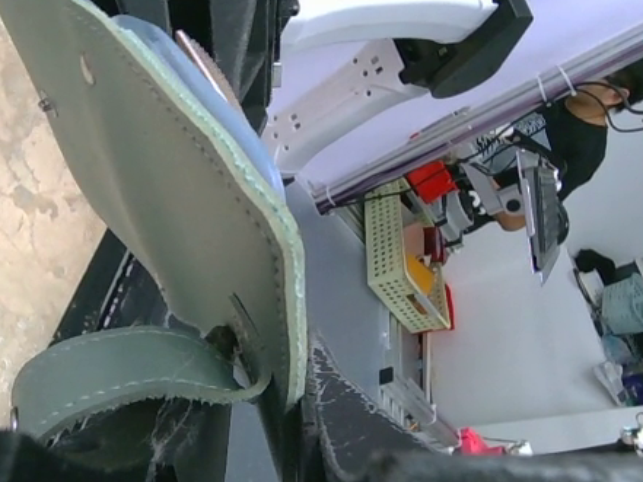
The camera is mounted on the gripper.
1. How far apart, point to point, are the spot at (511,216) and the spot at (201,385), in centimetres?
102.4
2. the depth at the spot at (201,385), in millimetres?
94
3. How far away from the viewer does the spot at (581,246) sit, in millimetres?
3306
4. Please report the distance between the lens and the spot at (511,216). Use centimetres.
104.8
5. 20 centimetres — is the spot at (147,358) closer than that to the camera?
yep
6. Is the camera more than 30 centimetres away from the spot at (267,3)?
nope
